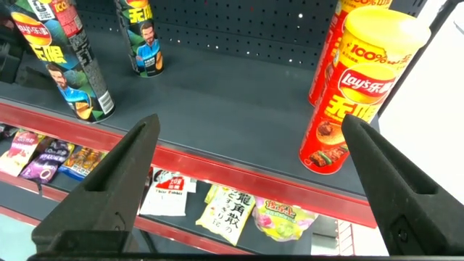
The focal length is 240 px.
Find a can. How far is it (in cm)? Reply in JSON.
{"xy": [46, 18], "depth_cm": 26.7}
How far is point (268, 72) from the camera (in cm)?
51.9
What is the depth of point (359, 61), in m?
0.211
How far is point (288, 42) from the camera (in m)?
0.506
